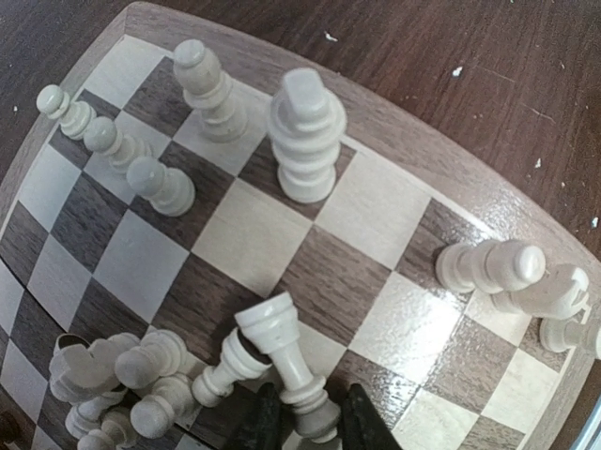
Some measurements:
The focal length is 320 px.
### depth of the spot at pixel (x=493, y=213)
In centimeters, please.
10.5 centimeters.

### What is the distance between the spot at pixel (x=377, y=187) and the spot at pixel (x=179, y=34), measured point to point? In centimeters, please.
10.9 centimeters.

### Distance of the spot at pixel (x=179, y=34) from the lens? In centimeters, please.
11.3 centimeters.

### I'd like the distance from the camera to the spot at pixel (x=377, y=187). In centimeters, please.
10.5 centimeters.

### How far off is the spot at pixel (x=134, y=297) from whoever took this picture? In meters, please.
0.099 meters.

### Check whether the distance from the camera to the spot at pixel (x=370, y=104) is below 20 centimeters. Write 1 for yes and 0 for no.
1

